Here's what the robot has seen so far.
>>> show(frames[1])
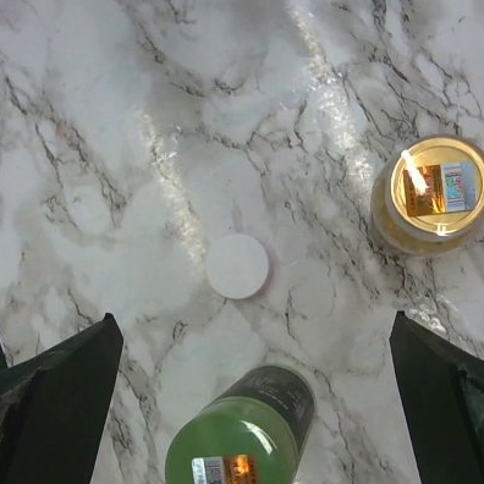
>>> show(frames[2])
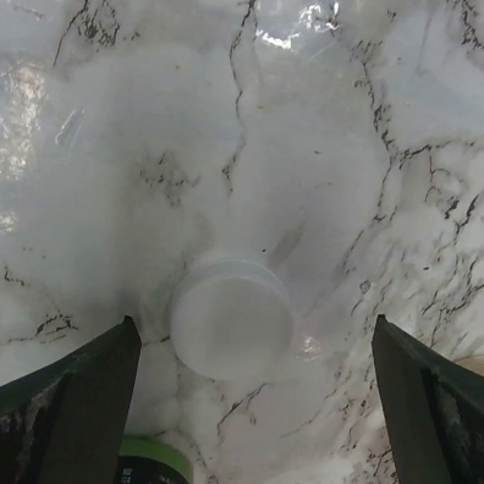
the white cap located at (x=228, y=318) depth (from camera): 14.7 centimetres.
